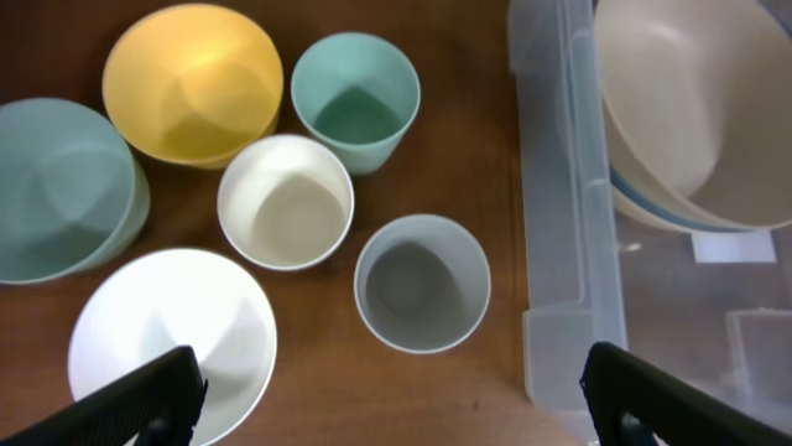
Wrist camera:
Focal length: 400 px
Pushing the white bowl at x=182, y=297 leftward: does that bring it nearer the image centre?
no

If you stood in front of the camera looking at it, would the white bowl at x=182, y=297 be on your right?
yes

